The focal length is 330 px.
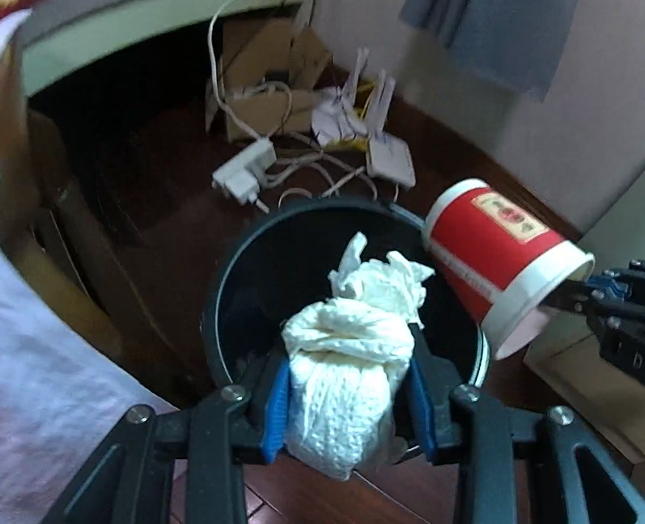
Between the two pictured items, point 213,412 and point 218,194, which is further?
point 218,194

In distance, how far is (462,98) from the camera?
643 millimetres

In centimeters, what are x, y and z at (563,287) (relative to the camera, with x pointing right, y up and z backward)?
(12.3, -1.5, -13.3)

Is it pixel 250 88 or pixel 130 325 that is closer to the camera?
pixel 130 325

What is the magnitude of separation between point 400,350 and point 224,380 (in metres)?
0.159

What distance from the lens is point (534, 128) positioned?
0.559 metres

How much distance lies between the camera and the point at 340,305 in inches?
4.04

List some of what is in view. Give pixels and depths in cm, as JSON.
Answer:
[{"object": "black trash bin", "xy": [231, 292], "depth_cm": 26.9}, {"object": "power strip", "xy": [245, 169], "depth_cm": 57.8}, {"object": "dark wood floor", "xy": [336, 514], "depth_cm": 34.7}]

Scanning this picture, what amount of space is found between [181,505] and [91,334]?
380 mm

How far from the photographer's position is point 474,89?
1.985 ft

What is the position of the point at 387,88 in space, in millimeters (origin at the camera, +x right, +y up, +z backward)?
(137, 380, -627)

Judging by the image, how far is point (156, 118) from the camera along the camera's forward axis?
71.8 cm

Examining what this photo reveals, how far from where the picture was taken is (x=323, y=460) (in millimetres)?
82

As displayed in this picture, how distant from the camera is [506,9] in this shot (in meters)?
0.315

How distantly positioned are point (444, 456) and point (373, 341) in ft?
0.134

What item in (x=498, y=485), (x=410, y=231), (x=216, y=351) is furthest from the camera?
(x=410, y=231)

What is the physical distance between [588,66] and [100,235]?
0.928 metres

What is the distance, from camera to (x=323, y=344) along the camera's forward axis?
0.321 ft
